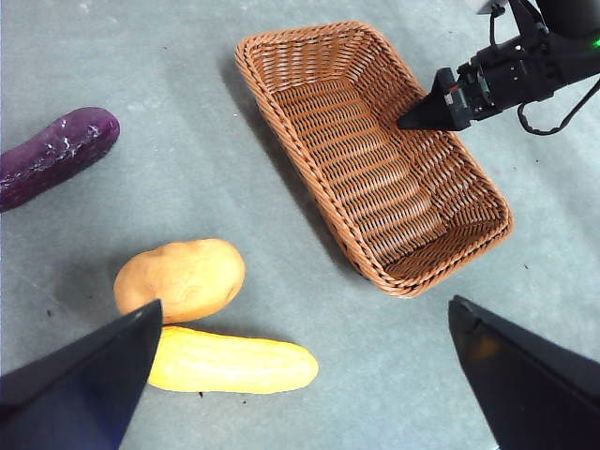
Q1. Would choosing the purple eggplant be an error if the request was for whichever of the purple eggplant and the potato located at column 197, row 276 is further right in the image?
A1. yes

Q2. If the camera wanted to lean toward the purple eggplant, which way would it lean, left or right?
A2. left

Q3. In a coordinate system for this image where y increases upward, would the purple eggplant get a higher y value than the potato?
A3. yes

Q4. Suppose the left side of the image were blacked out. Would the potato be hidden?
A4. yes

